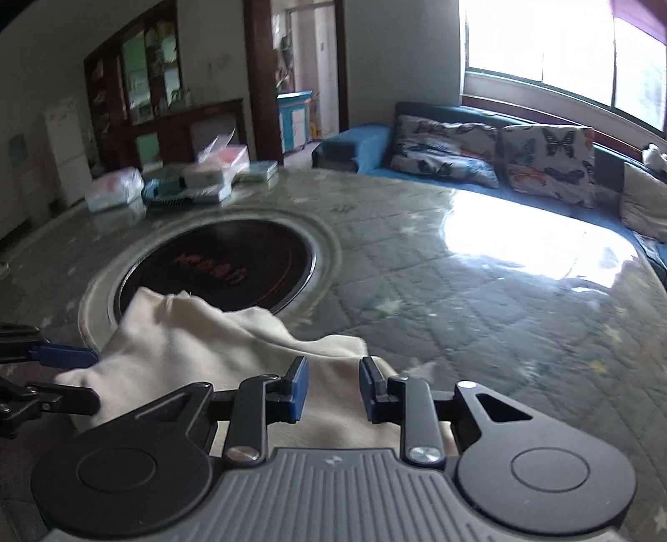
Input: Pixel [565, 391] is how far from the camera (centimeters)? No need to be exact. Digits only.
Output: 17
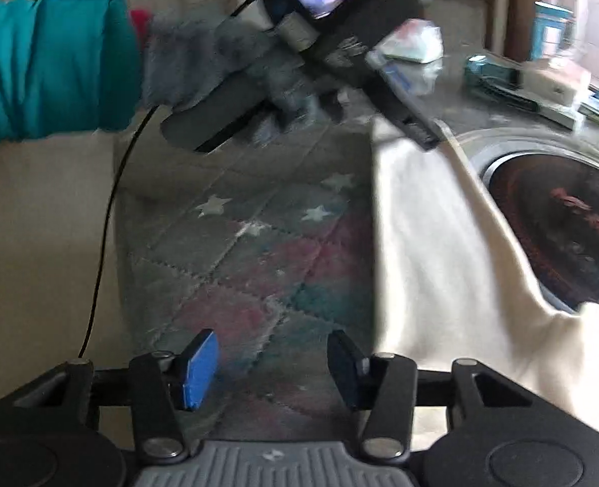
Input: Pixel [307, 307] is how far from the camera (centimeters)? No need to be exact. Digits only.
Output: 19
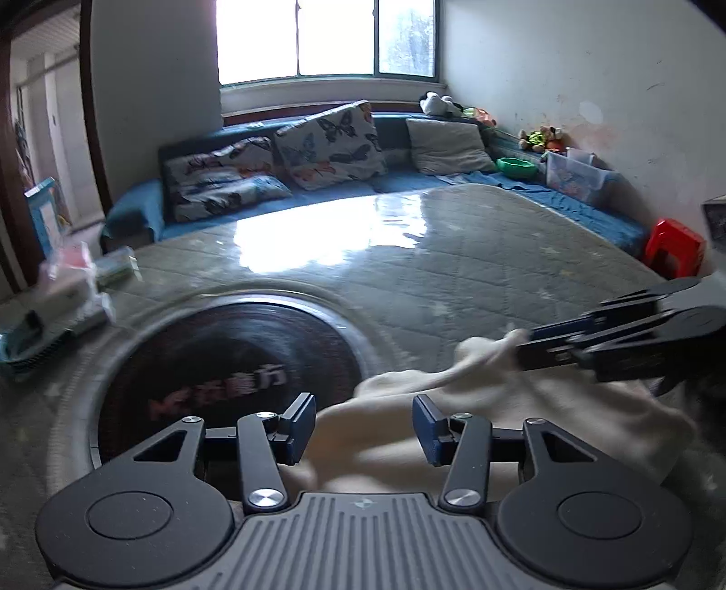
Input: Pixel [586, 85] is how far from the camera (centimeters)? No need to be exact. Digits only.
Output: 141
